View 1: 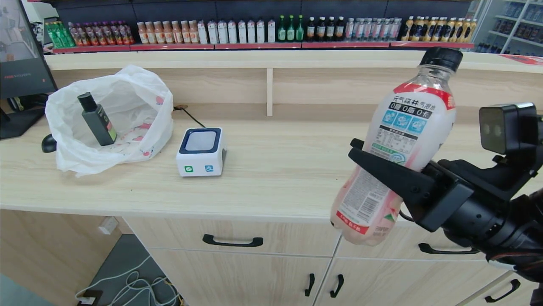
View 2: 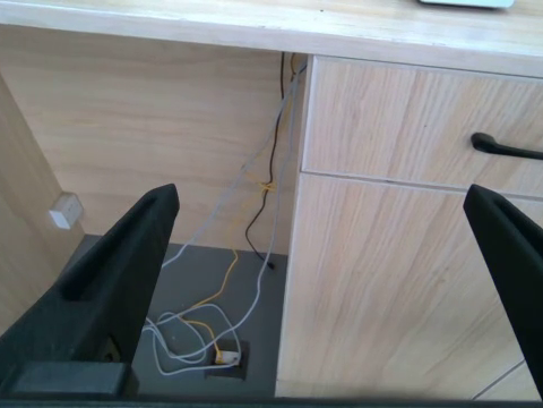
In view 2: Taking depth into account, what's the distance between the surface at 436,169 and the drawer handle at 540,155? 8.3 cm.
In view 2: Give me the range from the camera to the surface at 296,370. 78.9 cm.
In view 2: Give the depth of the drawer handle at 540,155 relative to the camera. 30.1 cm.
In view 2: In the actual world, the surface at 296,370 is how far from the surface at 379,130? 62.6 cm.
